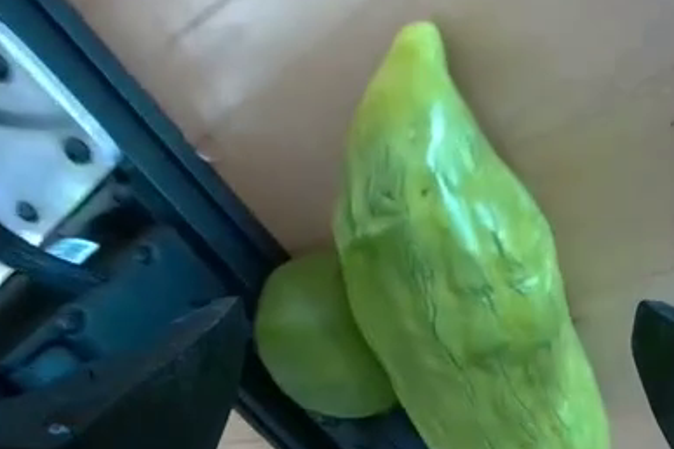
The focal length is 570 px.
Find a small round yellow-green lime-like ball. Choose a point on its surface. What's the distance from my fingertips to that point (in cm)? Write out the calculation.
Where the fingertips would meet: pixel (421, 325), depth ≈ 11.0 cm
Small round yellow-green lime-like ball: pixel (314, 341), depth ≈ 15.2 cm
Forward = object depth - fingertip depth = 15.2 - 11.0 = 4.2 cm
Right of the fingertips ≈ -2.5 cm
Down from the fingertips ≈ 1.2 cm
Distance = √(forward² + right² + down²) = √(4.2² + (-2.5)² + 1.2²) = 5.0 cm
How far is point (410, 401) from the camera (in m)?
0.133
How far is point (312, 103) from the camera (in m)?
0.152
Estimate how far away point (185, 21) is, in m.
0.151
